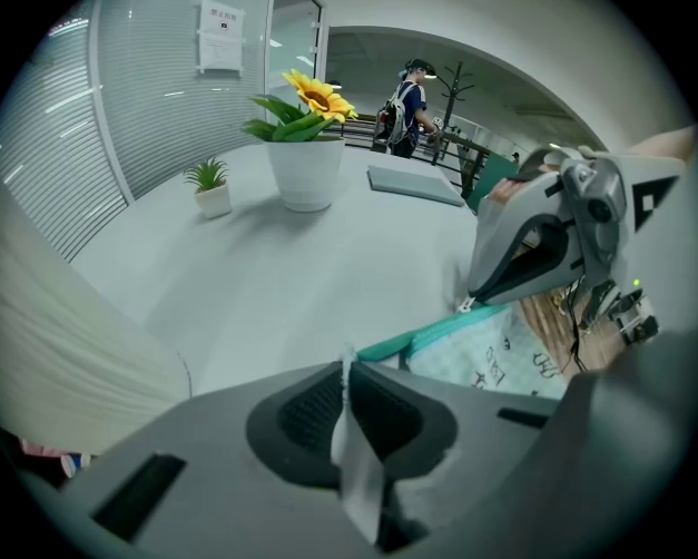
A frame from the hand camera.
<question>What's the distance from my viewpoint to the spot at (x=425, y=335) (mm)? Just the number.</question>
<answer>105</answer>
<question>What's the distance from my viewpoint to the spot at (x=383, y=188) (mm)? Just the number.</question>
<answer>303</answer>
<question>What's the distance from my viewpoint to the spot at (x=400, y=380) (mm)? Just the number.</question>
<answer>78</answer>
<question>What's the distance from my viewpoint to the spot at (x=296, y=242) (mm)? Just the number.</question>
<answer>184</answer>
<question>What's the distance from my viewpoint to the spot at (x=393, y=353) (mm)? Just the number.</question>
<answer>121</answer>
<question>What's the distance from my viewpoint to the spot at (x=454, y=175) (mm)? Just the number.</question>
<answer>2653</answer>
